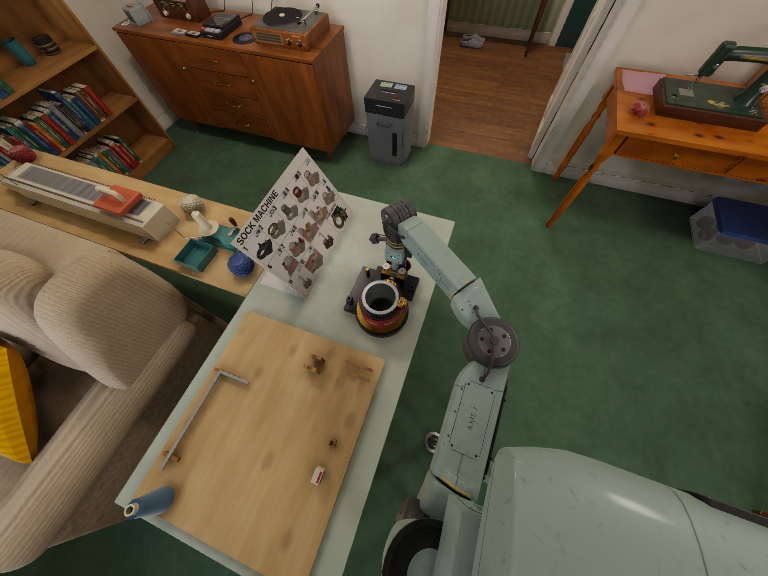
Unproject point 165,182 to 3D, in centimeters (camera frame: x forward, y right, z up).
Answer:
(233.4, -187.9, 90.7)

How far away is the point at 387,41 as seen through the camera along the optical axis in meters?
1.856

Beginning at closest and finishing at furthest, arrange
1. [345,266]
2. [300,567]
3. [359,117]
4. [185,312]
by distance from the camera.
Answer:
[300,567] < [345,266] < [185,312] < [359,117]

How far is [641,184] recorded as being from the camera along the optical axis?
2055 mm

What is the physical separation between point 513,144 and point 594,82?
764 mm

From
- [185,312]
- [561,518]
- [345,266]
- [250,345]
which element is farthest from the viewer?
[185,312]

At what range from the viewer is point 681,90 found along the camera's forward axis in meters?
1.335

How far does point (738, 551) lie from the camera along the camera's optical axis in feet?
0.741

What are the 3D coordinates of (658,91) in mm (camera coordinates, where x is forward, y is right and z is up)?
(1379, 1395, 998)

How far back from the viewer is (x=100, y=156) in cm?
206.5

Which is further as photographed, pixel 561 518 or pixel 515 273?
pixel 515 273

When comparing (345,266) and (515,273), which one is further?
(515,273)

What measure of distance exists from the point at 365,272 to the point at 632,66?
6.558 ft

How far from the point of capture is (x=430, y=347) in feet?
5.343

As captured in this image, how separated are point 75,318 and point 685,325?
285.5 centimetres

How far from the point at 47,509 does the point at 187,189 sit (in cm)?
217.4

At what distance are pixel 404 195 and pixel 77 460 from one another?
7.184 feet

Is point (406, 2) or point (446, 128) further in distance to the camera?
point (446, 128)

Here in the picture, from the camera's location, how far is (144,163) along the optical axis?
233.3 centimetres

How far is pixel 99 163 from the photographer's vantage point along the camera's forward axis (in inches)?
81.33

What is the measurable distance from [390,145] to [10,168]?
217.2 cm

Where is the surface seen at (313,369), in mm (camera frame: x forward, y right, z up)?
(783, -203, -235)

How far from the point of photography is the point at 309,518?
673mm
